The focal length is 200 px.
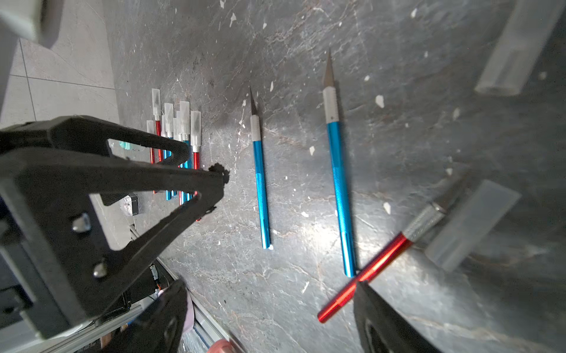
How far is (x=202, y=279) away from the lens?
12.43 inches

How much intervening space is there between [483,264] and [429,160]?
0.164 feet

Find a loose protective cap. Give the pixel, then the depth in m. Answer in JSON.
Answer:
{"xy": [472, 226], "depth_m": 0.090}

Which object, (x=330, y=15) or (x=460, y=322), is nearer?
(x=460, y=322)

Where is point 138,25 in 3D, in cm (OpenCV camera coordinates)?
(-24.9, -26.3, 36.9)

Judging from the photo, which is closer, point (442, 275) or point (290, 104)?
point (442, 275)

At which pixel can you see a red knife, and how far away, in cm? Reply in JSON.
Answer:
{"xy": [376, 265], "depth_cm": 11.9}

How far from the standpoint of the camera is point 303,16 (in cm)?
13.6

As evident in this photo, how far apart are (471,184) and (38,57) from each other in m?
0.89

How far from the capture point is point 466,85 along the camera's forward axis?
87 millimetres

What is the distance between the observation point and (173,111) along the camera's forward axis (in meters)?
0.31

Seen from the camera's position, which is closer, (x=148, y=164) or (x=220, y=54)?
(x=148, y=164)

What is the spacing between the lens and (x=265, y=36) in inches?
6.39

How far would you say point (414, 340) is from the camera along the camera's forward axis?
2.38 inches

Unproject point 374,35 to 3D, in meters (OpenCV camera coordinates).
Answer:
(0.056, -0.073, 0.109)

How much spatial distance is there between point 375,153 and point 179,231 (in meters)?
0.12

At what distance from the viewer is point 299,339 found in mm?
183

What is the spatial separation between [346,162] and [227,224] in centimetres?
16.5

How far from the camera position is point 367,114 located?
11.7 centimetres
